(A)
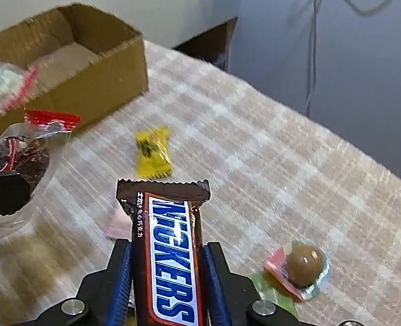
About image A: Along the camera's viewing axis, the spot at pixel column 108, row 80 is 0.250 m out.
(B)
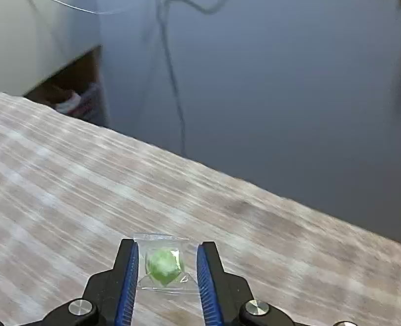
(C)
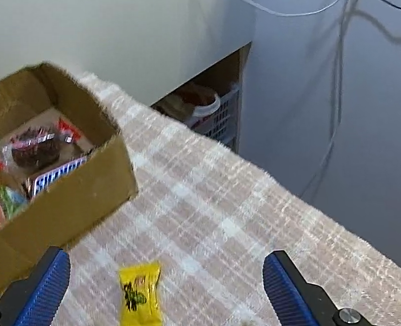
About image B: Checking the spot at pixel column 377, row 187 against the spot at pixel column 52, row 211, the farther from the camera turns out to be the spot at pixel column 377, row 187.
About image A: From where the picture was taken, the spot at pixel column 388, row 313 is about 0.164 m away.
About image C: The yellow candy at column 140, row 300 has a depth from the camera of 0.169 m.
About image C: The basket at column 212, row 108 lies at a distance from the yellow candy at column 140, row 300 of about 0.542 m.
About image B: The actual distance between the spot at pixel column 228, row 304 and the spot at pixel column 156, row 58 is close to 0.687 m.
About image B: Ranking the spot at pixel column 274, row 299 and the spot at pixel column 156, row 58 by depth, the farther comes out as the spot at pixel column 156, row 58.
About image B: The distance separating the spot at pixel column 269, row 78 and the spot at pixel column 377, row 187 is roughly 0.355 m.
